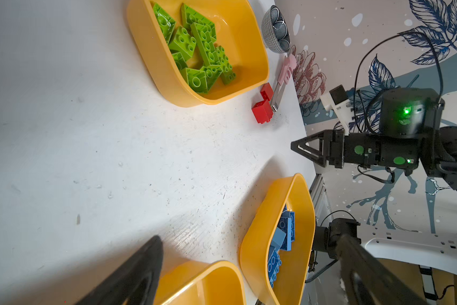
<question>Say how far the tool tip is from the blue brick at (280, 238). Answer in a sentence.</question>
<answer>Measured at the fingertips, my distance to the blue brick at (280, 238) is 0.318 m.</answer>
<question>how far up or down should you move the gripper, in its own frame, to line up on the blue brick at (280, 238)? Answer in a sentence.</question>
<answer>The up/down move of the end effector in its own frame that lines it up with the blue brick at (280, 238) is 0.249 m down.</answer>
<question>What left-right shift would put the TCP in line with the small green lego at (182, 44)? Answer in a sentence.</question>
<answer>The side-to-side move that centers the gripper on the small green lego at (182, 44) is 0.094 m left.</answer>
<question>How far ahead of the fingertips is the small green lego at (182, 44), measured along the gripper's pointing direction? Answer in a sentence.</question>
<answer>Along the gripper's pointing direction, the small green lego at (182, 44) lies ahead of the fingertips by 0.229 m.</answer>
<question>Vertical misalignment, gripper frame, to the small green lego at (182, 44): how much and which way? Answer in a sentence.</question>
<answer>On the wrist cam picture, the small green lego at (182, 44) is away from where the fingers aim, vertically, by 0.086 m up.</answer>
